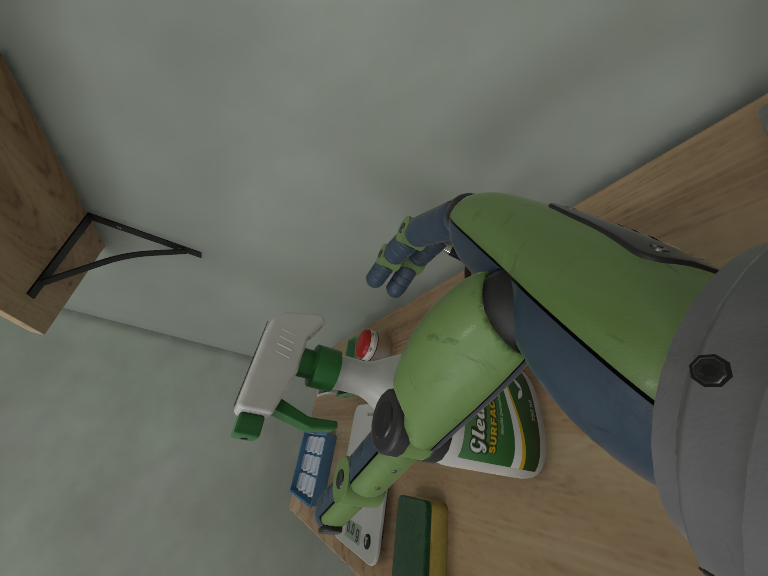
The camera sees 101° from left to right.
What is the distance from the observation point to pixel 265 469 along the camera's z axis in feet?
4.282

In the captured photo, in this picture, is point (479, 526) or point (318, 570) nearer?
point (479, 526)

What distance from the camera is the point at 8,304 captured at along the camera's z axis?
18.11 inches

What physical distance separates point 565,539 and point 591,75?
377 millimetres

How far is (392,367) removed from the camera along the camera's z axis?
26.1cm

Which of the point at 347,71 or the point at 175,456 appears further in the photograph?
the point at 175,456

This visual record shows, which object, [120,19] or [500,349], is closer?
[500,349]

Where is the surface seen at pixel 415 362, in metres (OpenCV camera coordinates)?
(0.009, 0.021, 0.090)

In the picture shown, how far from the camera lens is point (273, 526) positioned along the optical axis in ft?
4.107

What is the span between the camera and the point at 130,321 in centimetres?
121.1

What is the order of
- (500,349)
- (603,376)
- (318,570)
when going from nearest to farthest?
(603,376) < (500,349) < (318,570)

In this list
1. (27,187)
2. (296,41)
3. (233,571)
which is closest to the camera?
(296,41)

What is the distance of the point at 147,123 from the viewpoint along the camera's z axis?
37.3cm

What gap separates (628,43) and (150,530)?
165.1cm

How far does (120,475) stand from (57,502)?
0.159 meters

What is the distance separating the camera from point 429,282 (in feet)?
1.971

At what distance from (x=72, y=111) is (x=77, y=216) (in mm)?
240

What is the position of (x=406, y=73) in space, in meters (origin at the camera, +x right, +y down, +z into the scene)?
(0.020, -0.190, 0.281)

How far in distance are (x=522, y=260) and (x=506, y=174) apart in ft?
1.074

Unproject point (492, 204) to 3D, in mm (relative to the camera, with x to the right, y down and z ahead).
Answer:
(34, -26, 100)

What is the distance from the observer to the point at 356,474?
117 mm

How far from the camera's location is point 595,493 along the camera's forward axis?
0.247 m

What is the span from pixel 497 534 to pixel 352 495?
274mm
